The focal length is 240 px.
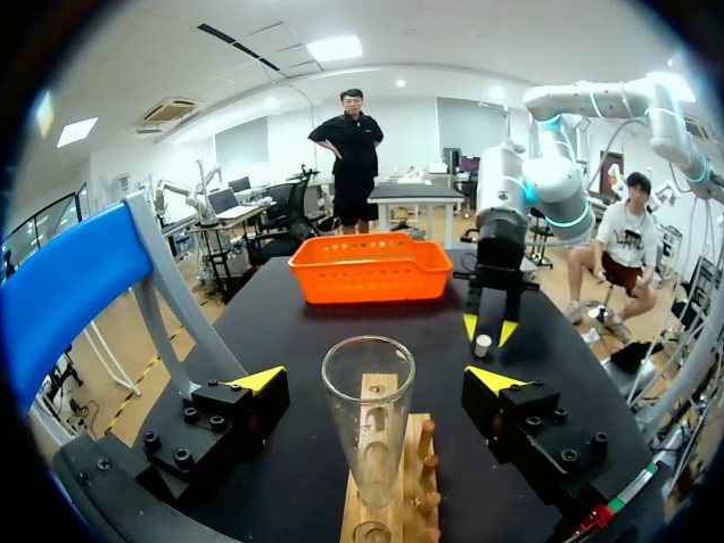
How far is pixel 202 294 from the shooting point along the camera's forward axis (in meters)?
2.204

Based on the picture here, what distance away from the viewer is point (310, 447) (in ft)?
0.659

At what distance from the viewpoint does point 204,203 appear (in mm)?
2208

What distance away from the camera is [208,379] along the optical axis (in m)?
0.286

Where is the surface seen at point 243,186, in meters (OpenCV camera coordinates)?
(-2.839, -2.049, 5.012)

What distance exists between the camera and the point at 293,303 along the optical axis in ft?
1.525

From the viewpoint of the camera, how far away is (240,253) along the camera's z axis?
232.9 centimetres

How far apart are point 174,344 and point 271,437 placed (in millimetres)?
1951

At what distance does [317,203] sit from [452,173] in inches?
110.90

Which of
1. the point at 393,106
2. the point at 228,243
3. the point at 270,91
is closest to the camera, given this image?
the point at 228,243

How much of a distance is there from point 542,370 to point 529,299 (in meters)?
0.194

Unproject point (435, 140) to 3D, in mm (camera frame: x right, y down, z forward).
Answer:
(1514, -2795, 4416)

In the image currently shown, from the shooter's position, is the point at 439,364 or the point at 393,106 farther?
the point at 393,106

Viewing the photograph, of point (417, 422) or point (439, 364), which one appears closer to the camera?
point (417, 422)

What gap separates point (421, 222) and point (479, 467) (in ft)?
12.312

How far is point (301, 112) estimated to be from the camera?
4.346 metres

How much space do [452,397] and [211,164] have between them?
6783 mm

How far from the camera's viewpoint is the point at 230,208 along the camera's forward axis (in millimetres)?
1995

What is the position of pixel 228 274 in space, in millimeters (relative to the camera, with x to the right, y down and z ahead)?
(-1179, 19, 1900)

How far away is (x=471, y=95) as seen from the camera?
3517 millimetres

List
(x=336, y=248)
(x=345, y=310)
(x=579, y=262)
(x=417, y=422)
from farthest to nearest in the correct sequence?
(x=579, y=262), (x=336, y=248), (x=345, y=310), (x=417, y=422)

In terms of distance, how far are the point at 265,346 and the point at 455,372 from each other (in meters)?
0.287

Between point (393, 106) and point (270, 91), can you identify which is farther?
point (393, 106)
